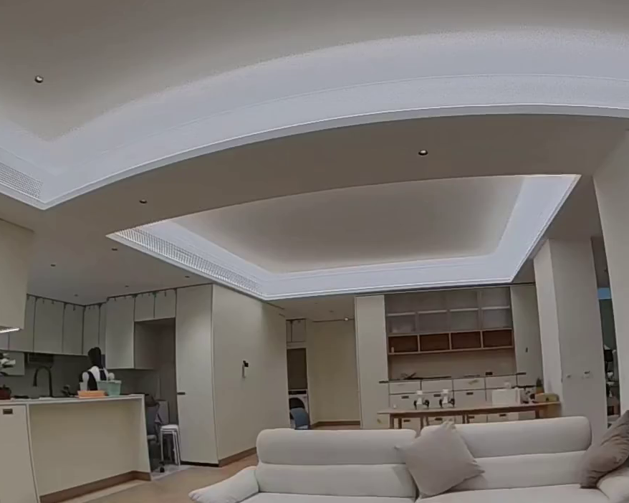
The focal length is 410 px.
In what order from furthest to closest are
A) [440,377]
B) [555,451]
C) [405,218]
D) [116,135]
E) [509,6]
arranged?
[440,377], [405,218], [116,135], [555,451], [509,6]

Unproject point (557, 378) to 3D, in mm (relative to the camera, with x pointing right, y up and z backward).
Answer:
(2340, -1199, -3307)

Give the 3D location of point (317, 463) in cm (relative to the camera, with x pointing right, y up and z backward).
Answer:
(-3.9, -141.7, -252.5)

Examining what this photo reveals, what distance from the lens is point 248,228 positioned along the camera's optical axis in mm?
4397

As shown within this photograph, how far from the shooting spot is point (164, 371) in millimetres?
5727

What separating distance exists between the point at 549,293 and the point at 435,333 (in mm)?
2051

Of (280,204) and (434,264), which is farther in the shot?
(434,264)

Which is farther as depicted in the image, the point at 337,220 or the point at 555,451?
the point at 337,220

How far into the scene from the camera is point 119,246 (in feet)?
12.392

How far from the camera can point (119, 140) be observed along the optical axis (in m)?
2.549

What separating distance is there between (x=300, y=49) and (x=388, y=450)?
2437mm

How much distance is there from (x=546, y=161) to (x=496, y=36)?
0.853 meters

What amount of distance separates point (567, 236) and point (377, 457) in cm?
284.0

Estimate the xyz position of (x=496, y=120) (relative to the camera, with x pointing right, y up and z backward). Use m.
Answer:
(0.881, 0.707, -1.894)

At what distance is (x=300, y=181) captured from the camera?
8.826 feet

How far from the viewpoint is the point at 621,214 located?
185.0cm

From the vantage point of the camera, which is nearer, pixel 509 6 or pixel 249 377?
pixel 509 6

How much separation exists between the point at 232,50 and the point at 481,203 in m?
2.643

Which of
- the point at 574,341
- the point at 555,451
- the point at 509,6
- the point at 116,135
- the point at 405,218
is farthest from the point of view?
the point at 405,218

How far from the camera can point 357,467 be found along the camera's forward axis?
2.383m

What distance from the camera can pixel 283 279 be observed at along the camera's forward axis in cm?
629.8

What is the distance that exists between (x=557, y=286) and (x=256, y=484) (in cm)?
321.8

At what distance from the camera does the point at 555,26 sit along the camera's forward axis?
1.656 meters
